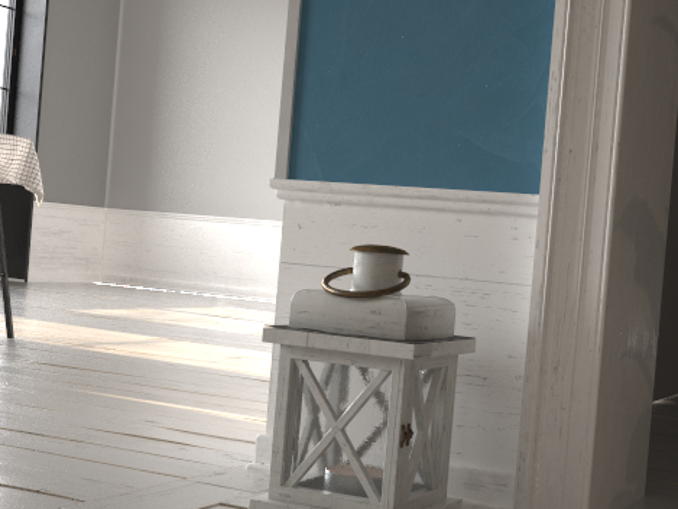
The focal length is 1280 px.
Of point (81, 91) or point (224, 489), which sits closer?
point (224, 489)

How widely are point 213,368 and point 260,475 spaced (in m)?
1.99

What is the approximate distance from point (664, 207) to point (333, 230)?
0.68 m

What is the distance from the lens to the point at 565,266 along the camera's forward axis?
7.51 ft

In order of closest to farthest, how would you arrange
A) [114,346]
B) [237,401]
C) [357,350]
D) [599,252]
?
[357,350]
[599,252]
[237,401]
[114,346]

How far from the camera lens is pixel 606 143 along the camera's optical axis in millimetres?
2266

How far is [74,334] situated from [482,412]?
335cm

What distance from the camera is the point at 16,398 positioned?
341 cm

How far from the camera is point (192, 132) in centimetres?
995

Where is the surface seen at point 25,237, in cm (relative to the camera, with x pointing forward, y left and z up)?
(951, 229, 12)

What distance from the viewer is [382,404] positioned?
215cm

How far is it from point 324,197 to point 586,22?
619 mm

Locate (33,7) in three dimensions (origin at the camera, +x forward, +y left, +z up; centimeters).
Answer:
(952, 222, 180)

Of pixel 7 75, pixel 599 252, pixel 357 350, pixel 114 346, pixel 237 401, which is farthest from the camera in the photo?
pixel 7 75

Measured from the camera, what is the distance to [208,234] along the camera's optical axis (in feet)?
32.3

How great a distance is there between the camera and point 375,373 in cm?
216

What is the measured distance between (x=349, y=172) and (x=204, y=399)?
133cm

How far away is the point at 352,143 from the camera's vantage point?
254cm

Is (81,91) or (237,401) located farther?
(81,91)

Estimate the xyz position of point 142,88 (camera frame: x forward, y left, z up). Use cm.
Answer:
(1019, 154, 130)

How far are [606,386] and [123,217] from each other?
27.0 ft

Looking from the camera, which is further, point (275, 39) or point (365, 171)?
point (275, 39)

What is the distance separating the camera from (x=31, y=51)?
31.3 ft
